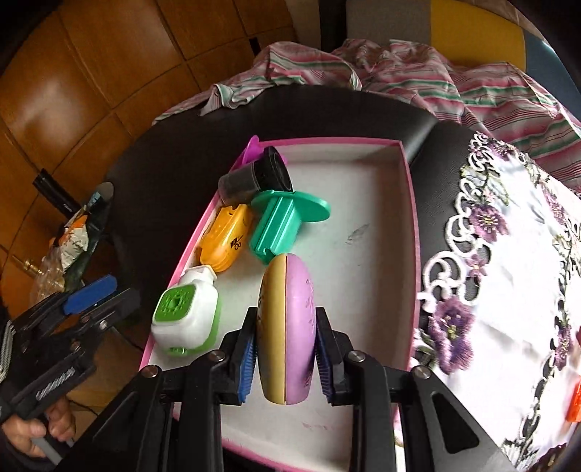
the dark cup is the destination; in depth from the camera, the white-green bottle goes farther
Distance to the camera of the dark cup, compared with the round case at (287, 327): farther.
The vertical direction in the picture that takes the dark cup to the round case at (287, 327) is down.
The photo shows the pink box at (414, 232), relative to the round case at (287, 327), on the right.
In this photo, the way the green mold must go, left or right, to reach the white-green bottle is left.
The way the round case at (287, 327) must go, vertically in the frame, to land at the pink box at (414, 232) is up.
